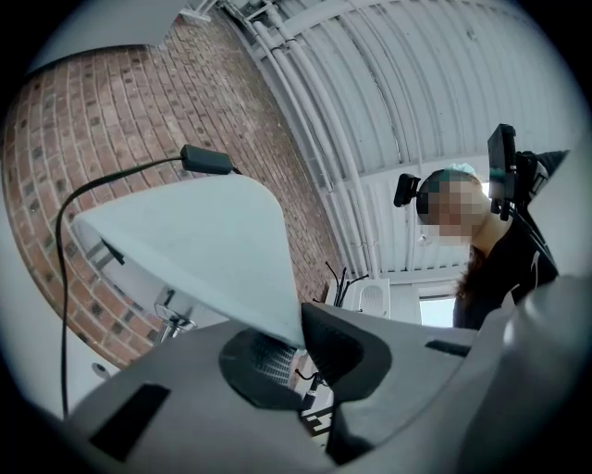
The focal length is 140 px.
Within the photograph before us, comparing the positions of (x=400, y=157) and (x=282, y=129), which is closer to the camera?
(x=282, y=129)

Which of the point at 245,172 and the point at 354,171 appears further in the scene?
the point at 354,171

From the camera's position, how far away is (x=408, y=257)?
1961mm

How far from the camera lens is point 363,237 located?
167.8cm

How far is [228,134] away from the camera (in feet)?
2.008

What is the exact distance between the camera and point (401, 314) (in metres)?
1.715

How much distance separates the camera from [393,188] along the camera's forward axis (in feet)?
4.837

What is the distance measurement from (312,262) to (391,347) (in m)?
1.168

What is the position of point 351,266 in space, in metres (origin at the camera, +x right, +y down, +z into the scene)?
(0.821, 0.479, 2.035)

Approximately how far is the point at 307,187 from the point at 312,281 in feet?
2.858

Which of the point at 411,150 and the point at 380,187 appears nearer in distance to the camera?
the point at 411,150

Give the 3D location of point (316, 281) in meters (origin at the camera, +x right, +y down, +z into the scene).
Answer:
(0.176, 0.424, 1.217)

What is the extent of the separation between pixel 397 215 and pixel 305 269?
4.953 ft

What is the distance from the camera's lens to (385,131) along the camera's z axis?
1149mm

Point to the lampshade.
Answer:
(204,240)

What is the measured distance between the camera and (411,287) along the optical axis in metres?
1.949

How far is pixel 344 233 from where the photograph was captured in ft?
5.531

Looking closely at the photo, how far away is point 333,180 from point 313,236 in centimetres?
60.9
